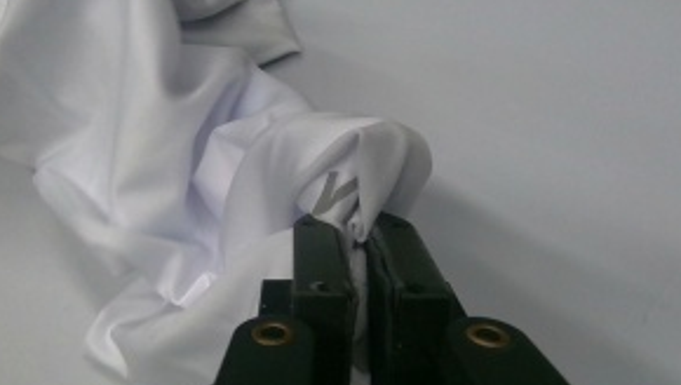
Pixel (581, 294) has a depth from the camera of 0.18m.
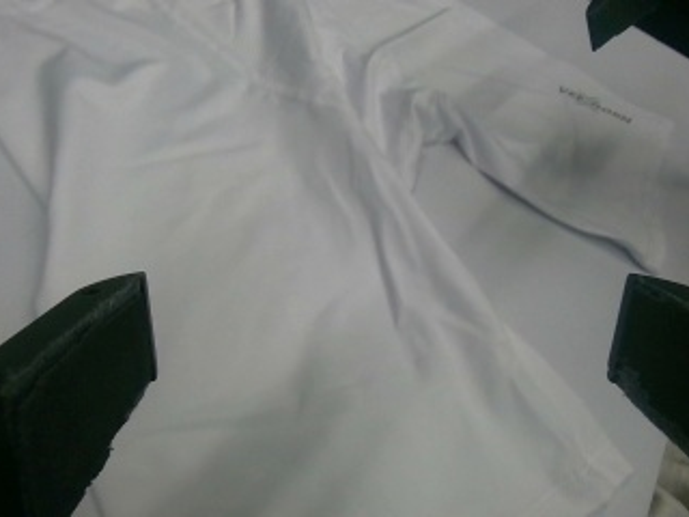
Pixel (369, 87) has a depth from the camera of 0.31m.
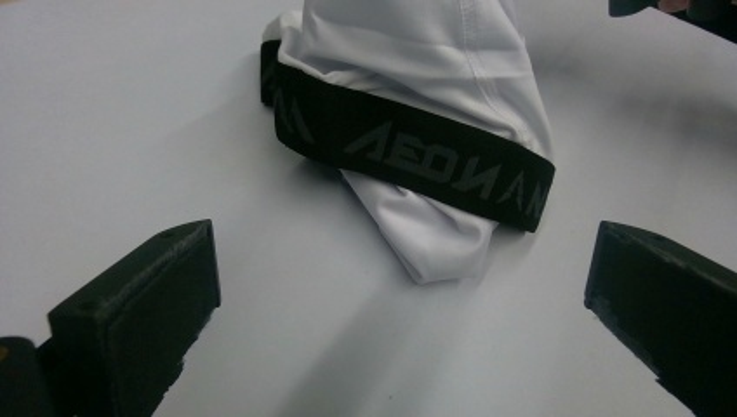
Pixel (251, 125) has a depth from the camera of 0.22m.
